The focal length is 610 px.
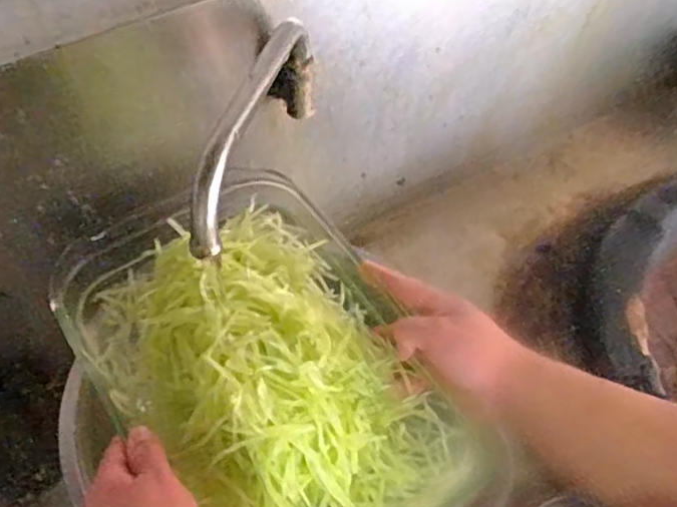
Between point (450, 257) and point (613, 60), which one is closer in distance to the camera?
point (450, 257)

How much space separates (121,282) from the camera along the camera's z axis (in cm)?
55.3

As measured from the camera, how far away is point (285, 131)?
667mm

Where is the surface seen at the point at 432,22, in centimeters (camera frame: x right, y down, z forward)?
(9.8, -23.9, 67.2)

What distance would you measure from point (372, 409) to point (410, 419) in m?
0.036

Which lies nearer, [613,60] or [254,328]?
[254,328]

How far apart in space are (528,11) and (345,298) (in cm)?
42.9

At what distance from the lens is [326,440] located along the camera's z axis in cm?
42.8

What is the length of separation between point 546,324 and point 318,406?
37.0 centimetres

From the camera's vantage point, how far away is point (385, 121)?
73.2 cm

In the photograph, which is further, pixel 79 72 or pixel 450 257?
pixel 450 257

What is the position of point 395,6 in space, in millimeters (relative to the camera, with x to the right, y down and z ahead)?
(54, -236, 622)

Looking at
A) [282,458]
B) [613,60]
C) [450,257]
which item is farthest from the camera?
[613,60]

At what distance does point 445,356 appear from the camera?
452 mm

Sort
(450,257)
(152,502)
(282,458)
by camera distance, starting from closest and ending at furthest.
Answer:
(152,502)
(282,458)
(450,257)

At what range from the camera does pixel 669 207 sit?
0.699m

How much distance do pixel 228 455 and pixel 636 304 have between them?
46.7 centimetres

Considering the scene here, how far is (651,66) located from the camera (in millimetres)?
998

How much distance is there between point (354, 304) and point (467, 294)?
1.068 feet

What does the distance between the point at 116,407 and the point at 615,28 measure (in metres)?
0.815

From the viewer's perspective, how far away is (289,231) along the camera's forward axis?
583 mm

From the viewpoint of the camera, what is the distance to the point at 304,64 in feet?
1.807

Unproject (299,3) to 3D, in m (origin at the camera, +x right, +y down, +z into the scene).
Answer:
(-0.036, -0.220, 0.571)
